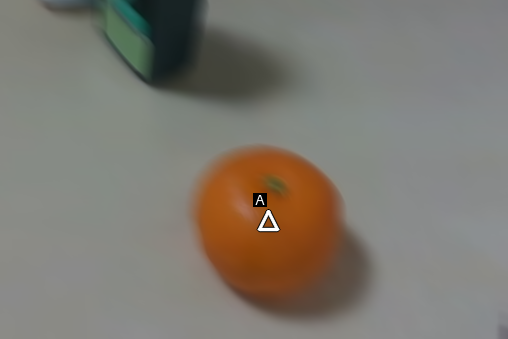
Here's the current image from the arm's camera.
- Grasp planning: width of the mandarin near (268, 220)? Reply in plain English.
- Something like 8.2cm.
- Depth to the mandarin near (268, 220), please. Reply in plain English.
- About 37.5cm.
